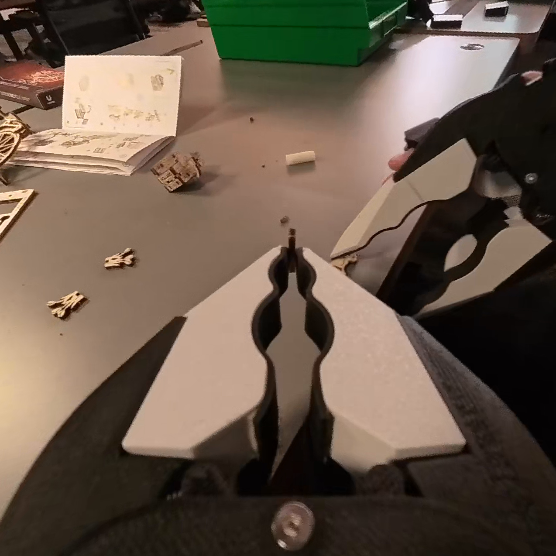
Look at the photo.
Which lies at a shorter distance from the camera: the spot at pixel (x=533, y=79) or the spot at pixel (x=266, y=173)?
spot at pixel (x=533, y=79)
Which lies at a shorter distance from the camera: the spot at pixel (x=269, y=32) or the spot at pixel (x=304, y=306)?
spot at pixel (x=304, y=306)
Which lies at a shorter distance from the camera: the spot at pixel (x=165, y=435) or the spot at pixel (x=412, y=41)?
spot at pixel (x=165, y=435)
